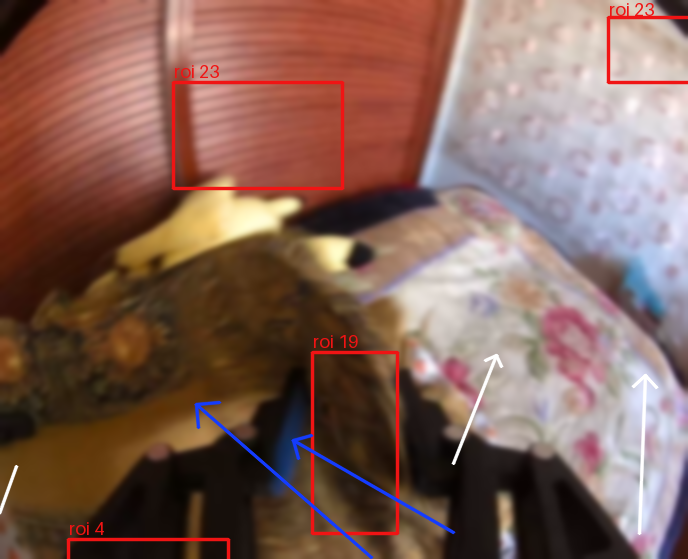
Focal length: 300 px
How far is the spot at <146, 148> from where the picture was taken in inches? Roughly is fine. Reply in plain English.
In this image, the depth of the spot at <146, 148> is roughly 16 in.

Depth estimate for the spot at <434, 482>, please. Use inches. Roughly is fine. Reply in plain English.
In this image, the depth of the spot at <434, 482> is roughly 2 in.

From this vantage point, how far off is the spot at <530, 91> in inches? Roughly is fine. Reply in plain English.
Looking through the camera, the spot at <530, 91> is about 39 in away.

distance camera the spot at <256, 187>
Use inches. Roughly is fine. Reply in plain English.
In camera coordinates, the spot at <256, 187> has a depth of 26 in.

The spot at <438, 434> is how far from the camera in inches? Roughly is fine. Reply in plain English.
The distance between the lens and the spot at <438, 434> is 3 in.

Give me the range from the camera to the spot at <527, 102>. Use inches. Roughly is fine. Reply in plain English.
The spot at <527, 102> lies at roughly 41 in from the camera.

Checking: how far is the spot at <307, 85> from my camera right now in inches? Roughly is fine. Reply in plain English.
The camera sees the spot at <307, 85> at a depth of 22 in.

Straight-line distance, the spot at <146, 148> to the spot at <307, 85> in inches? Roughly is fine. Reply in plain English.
The estimated distance from the spot at <307, 85> to the spot at <146, 148> is 14 in.

